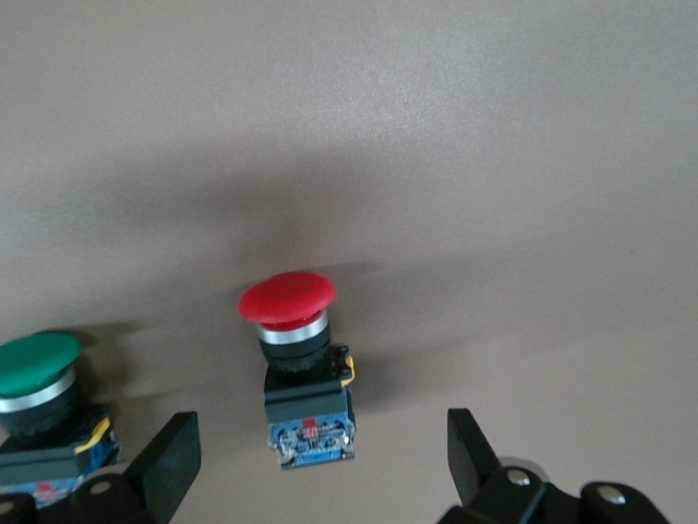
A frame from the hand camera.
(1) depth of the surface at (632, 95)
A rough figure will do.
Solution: 18 centimetres
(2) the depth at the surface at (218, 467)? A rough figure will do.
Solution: 21 centimetres
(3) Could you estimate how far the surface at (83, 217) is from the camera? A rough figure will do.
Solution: 18 centimetres
